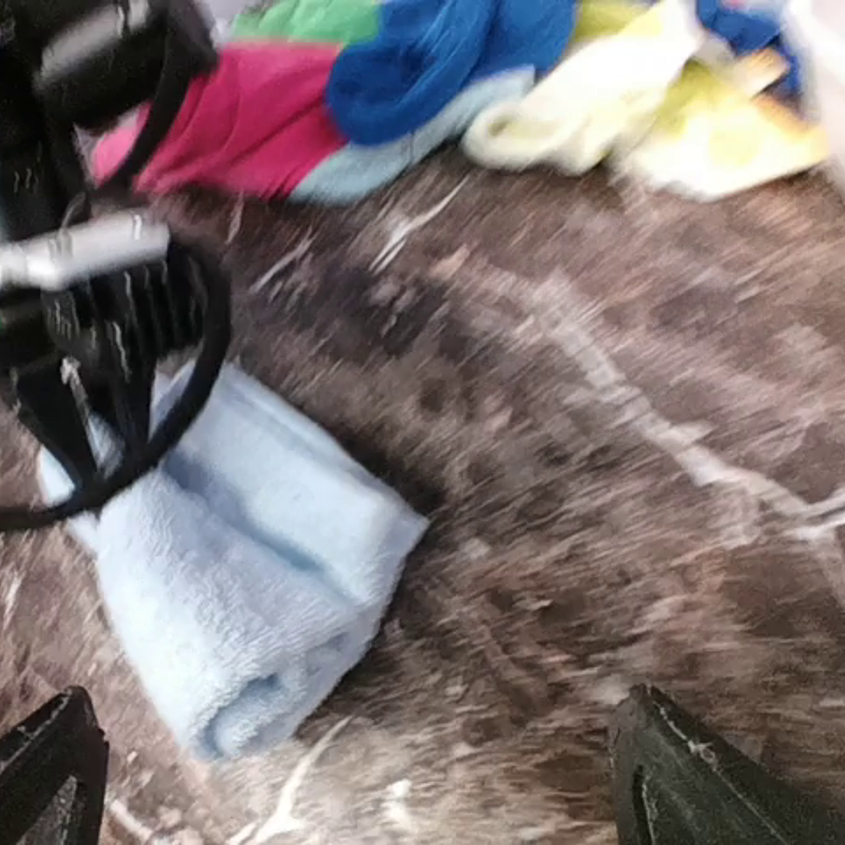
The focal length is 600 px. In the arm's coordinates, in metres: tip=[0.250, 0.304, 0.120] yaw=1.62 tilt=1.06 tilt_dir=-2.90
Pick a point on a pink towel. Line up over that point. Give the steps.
Pink towel: pixel (252, 132)
Where the gripper would land: (457, 750)
Offset right in the image ≈ -0.077 m
Offset up in the image ≈ 0.304 m
Image right, in the arm's axes = (cos(yaw), sin(yaw)) = (cos(1.62), sin(1.62)) = (-0.049, 0.999)
Image up, in the arm's axes = (-sin(yaw), cos(yaw)) = (-0.999, -0.049)
Move = offset right · image right + offset up · image up = -0.077 · (-0.049, 0.999) + 0.304 · (-0.999, -0.049) = (-0.300, -0.092) m
New position = tip + move = (0.250, 0.304) + (-0.300, -0.092) = (-0.050, 0.212) m
Distance to move = √((-0.300)² + (-0.092)²) = 0.314 m
Lined up to begin with (within 0.02 m)? 0.314 ≥ 0.02, so no
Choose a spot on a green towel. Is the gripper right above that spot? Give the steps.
Green towel: pixel (333, 22)
Where the gripper would land: (457, 750)
Offset right in the image ≈ -0.026 m
Offset up in the image ≈ 0.419 m
Image right, in the arm's axes = (cos(yaw), sin(yaw)) = (cos(1.62), sin(1.62)) = (-0.049, 0.999)
Image up, in the arm's axes = (-sin(yaw), cos(yaw)) = (-0.999, -0.049)
Move = offset right · image right + offset up · image up = -0.026 · (-0.049, 0.999) + 0.419 · (-0.999, -0.049) = (-0.417, -0.047) m
New position = tip + move = (0.250, 0.304) + (-0.417, -0.047) = (-0.167, 0.257) m
Distance to move = √((-0.417)² + (-0.047)²) = 0.420 m
Lined up (within 0.02 m)? 0.420 ≥ 0.02, so no
